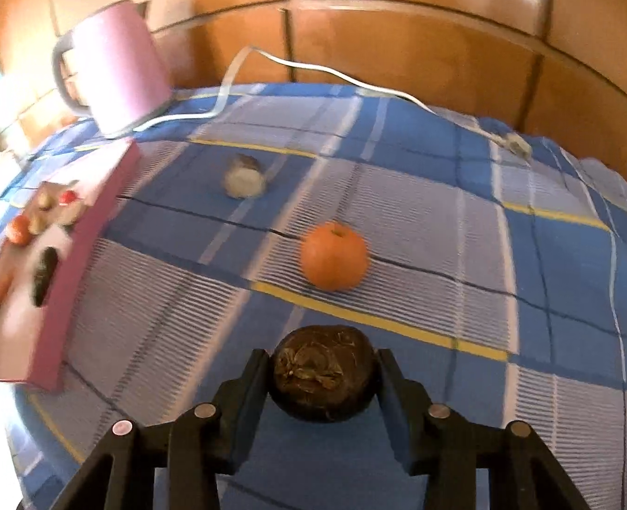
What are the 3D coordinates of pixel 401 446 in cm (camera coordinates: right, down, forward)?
(2.5, 5.4, 6.6)

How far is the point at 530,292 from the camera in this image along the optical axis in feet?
0.534

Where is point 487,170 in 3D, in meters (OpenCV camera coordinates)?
(0.171, -0.088, 0.239)

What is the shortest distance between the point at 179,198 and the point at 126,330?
130mm

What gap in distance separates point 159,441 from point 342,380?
6.6 centimetres

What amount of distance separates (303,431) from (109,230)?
23.5cm

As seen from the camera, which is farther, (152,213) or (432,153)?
(432,153)

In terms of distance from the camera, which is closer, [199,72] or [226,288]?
[226,288]

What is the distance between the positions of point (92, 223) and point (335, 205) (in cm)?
21.3

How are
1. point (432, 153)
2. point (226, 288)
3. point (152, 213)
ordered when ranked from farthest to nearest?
point (432, 153)
point (152, 213)
point (226, 288)

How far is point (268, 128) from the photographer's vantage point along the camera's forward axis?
31.3 cm

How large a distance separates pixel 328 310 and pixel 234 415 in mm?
98

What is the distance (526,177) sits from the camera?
217 mm

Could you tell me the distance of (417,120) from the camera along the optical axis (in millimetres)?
290

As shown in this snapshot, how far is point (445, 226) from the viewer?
0.205 m

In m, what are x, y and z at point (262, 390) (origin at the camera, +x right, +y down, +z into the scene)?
(-0.019, 0.050, 0.097)

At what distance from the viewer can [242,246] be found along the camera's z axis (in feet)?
0.648

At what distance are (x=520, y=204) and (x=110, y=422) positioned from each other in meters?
0.362

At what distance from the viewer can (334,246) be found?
153mm

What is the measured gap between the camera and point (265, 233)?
0.205m

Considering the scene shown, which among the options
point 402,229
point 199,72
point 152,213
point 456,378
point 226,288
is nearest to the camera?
point 456,378

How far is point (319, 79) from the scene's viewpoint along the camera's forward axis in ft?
1.358
